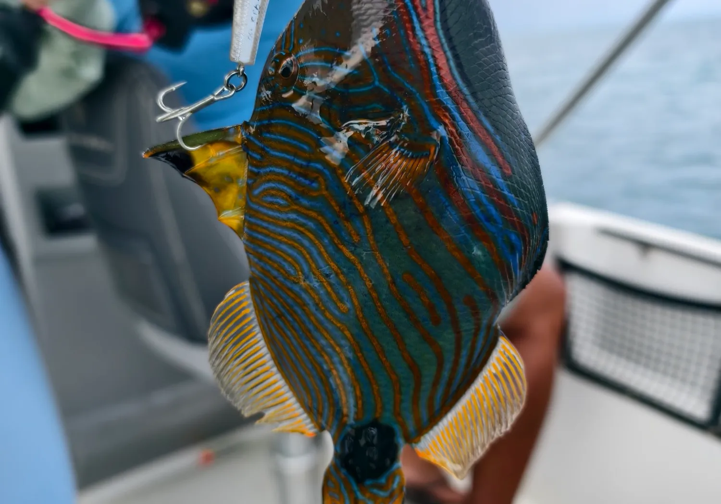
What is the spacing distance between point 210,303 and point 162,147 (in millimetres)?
849

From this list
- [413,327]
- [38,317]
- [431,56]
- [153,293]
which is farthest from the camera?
[38,317]

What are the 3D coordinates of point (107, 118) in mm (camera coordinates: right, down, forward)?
(-483, -255, 1048)

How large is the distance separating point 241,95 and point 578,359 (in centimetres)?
102

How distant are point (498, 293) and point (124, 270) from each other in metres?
1.14

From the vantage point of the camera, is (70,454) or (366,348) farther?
(70,454)

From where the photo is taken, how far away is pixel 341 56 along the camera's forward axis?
0.73ft

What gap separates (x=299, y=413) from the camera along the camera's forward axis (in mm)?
299

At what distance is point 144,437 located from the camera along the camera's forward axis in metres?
1.47

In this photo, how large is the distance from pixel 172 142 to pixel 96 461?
143 centimetres

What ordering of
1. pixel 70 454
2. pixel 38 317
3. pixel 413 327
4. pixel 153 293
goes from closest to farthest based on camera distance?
1. pixel 413 327
2. pixel 153 293
3. pixel 70 454
4. pixel 38 317

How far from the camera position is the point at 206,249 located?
3.34 ft

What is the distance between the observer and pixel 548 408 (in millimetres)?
1021

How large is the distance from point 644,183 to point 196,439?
11.8 ft

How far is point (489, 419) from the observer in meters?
0.28

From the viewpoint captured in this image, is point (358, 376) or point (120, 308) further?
point (120, 308)

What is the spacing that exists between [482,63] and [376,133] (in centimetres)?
5

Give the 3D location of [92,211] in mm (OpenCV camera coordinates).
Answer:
(-596, -89, 1220)

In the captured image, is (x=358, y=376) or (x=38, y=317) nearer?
(x=358, y=376)

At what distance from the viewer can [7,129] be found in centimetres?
167

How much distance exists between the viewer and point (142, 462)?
4.84 feet

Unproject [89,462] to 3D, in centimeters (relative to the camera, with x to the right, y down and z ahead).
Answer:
(-69, 53, 139)

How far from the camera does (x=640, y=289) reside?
3.79ft
